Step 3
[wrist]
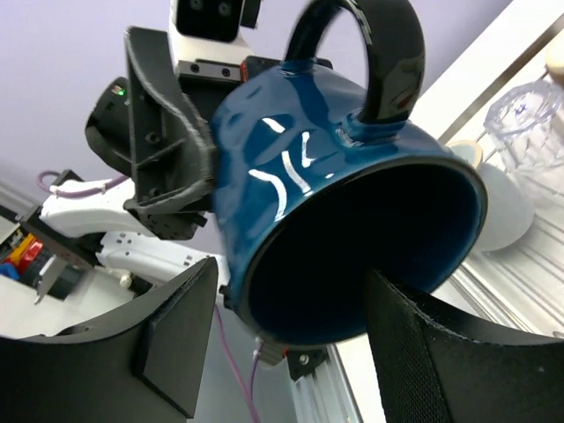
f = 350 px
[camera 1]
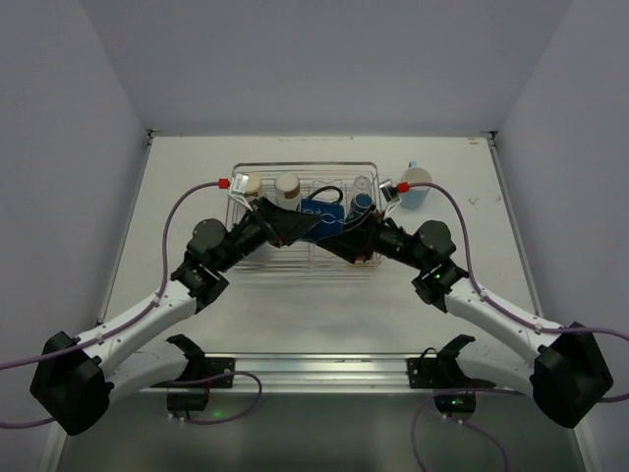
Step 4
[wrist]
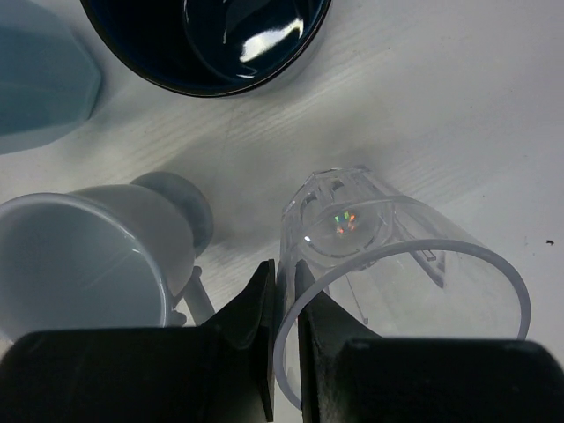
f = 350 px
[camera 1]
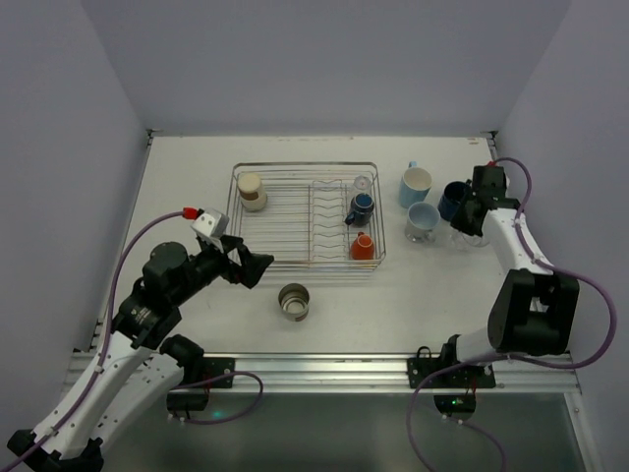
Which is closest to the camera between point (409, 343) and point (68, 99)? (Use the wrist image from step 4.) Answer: point (409, 343)
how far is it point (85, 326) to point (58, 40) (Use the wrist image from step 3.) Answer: about 27.5 inches
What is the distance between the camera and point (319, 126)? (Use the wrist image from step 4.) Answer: about 8.3 inches
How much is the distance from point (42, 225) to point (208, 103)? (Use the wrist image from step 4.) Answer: about 4.4 inches
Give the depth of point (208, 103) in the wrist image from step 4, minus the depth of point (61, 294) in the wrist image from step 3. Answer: -86.5 inches
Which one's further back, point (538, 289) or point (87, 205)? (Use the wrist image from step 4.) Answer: point (538, 289)
